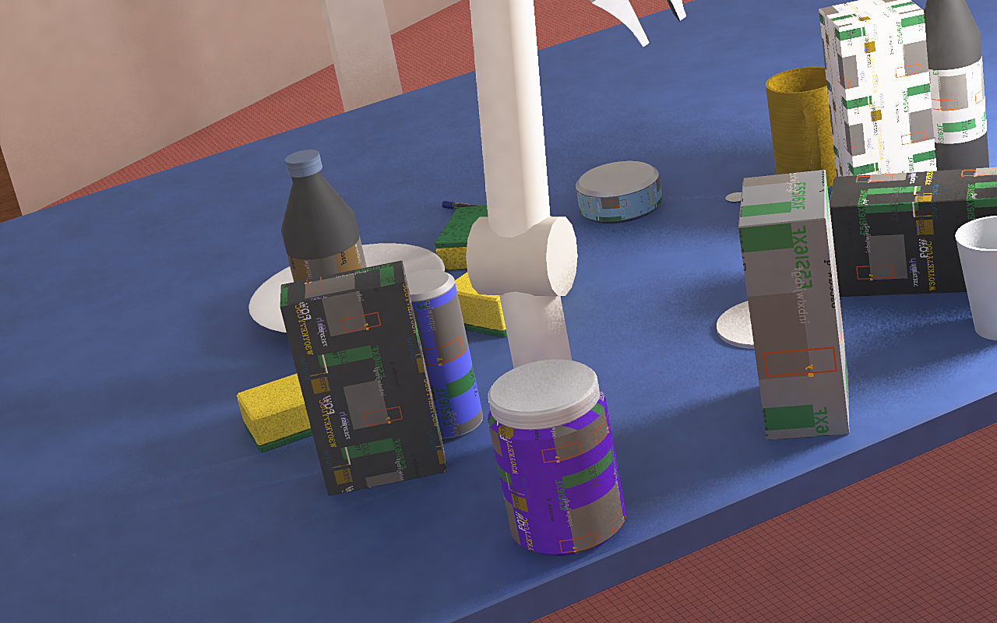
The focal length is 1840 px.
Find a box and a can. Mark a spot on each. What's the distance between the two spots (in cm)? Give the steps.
Box: pixel (363, 377), depth ≈ 141.8 cm
Can: pixel (445, 352), depth ≈ 147.0 cm
Offset in the image plane ≈ 6.5 cm
Depth offset = 147.0 - 141.8 = 5.2 cm
Straight-line distance = √(offset in the image plane² + depth offset²) = √(6.5² + 5.2²) = 8.3 cm
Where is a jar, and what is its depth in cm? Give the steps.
Position in the image: (555, 457)
Edge pixels: (537, 361), (575, 553)
Apparent size = √((575 - 537)² + (553 - 361)²) = 196 px
Physical size ≈ 14.1 cm
Depth = focal length × physical size / apparent size = 1840 × 14.1 / 196 = 132.4 cm
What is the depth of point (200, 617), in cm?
133.8
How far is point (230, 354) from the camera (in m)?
1.728
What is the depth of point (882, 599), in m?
2.491
